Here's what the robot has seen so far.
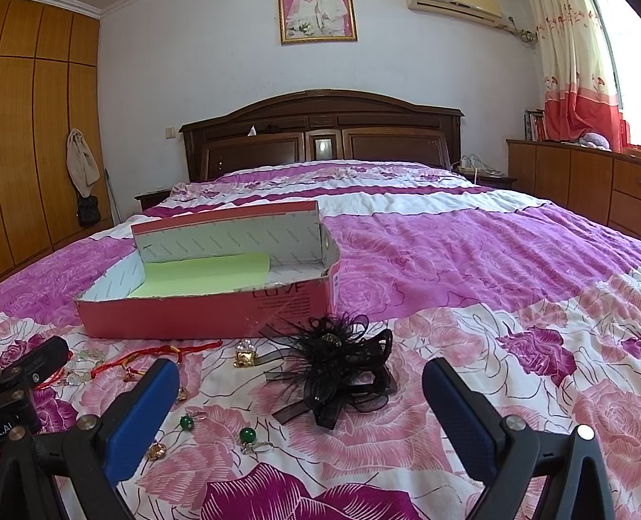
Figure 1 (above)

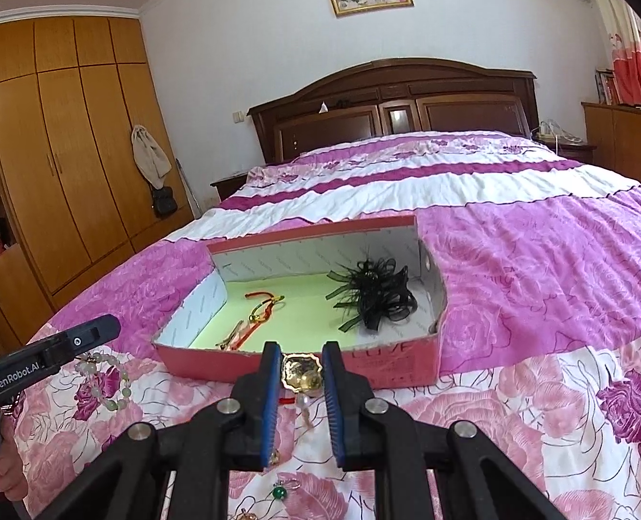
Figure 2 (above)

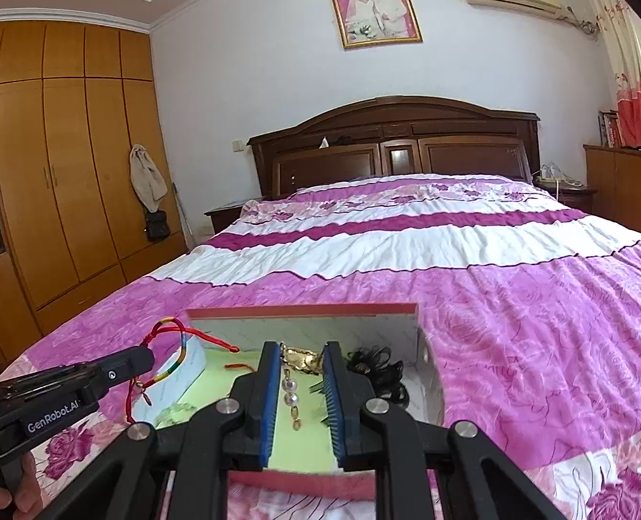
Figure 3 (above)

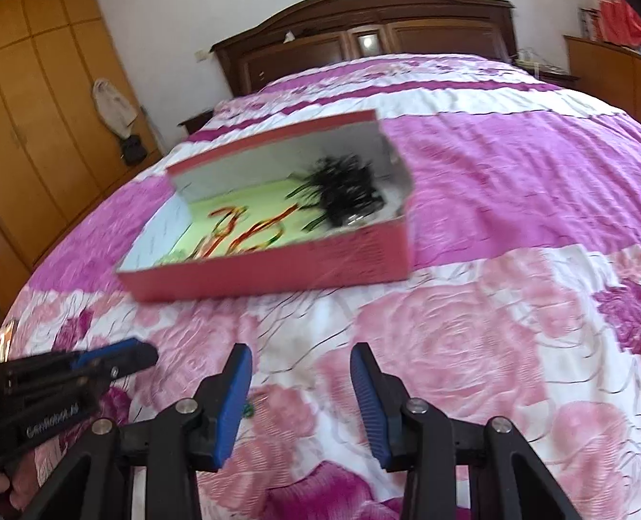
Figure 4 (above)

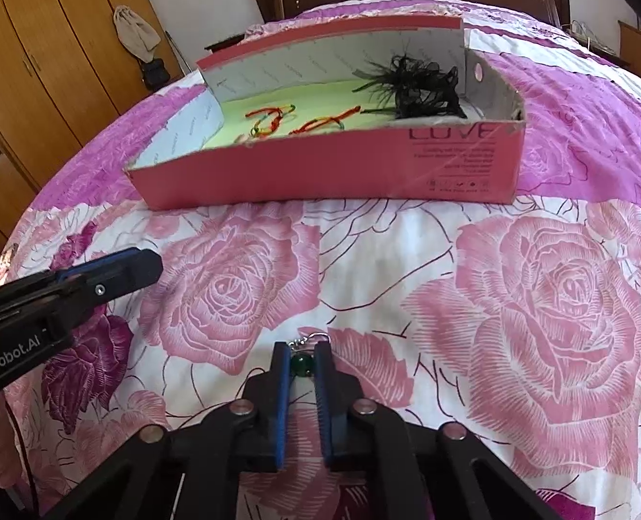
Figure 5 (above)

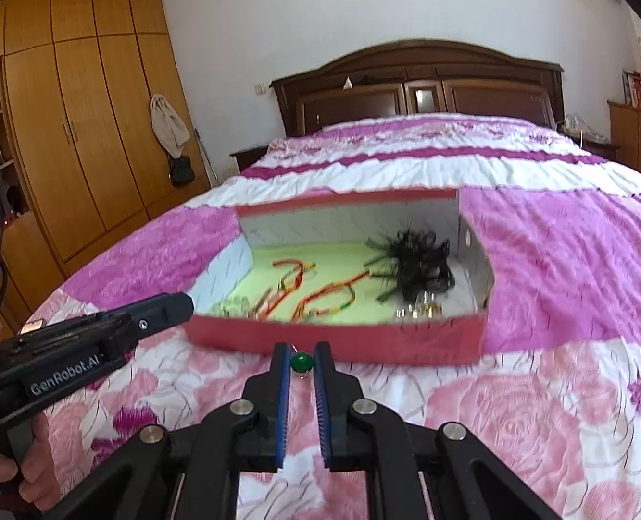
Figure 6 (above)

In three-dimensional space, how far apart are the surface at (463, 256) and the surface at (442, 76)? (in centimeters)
179.1 cm.

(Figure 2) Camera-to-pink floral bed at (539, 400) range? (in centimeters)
15.1 cm.

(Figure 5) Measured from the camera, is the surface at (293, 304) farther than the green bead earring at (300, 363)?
Yep.

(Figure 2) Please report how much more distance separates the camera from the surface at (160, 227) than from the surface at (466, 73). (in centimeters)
67.1 cm.

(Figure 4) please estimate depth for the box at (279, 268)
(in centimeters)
20.4 cm.

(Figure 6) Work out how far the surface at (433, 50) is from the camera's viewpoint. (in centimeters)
142.5 cm.

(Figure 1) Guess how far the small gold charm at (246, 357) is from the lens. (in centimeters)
21.6 cm.

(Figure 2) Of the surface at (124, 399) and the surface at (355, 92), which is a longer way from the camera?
The surface at (355, 92).

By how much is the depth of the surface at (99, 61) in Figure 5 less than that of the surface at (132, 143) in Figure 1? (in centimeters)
73.2 cm.

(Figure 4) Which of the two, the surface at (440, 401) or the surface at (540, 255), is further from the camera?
The surface at (540, 255).

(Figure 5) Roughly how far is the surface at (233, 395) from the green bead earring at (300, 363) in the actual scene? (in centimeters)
3.2 cm.

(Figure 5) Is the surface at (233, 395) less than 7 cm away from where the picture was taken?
Nope.

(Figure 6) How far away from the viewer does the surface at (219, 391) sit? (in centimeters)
21.2 cm.

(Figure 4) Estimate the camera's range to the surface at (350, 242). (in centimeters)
18.4 cm.

